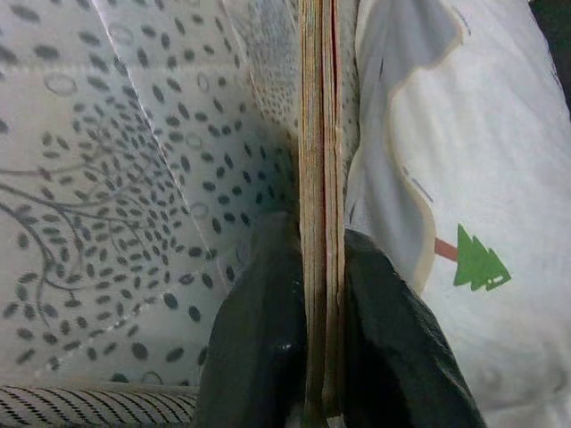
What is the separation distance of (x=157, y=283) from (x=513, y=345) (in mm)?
227

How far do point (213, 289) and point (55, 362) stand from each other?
0.067m

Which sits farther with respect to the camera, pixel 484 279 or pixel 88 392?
pixel 484 279

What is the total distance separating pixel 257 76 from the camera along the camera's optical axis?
224mm

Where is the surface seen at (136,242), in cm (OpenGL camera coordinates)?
(-5.9, -1.2, -14.0)

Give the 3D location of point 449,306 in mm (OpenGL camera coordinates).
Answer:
(103, -60, -230)

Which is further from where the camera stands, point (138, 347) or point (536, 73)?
point (536, 73)

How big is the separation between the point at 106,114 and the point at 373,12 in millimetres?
340

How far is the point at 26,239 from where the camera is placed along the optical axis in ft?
0.366

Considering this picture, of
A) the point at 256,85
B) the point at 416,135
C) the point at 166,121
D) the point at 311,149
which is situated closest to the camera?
the point at 311,149

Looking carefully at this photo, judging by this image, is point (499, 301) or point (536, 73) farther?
point (536, 73)

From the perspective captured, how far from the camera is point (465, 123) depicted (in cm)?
26.9

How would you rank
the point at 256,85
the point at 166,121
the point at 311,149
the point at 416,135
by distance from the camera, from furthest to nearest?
the point at 416,135, the point at 256,85, the point at 166,121, the point at 311,149

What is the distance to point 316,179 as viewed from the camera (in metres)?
0.080

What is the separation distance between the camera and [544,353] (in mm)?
247

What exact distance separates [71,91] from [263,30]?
0.482 feet

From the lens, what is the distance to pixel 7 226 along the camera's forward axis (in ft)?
0.355

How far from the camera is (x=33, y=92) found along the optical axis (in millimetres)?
120

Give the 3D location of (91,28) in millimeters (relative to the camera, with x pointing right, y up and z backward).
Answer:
(-77, 72, -141)

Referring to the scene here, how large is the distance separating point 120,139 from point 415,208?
0.656 feet

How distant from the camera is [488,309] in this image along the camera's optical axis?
23.0 centimetres

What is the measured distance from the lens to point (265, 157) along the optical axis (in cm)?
21.5

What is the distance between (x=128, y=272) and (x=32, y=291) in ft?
0.102
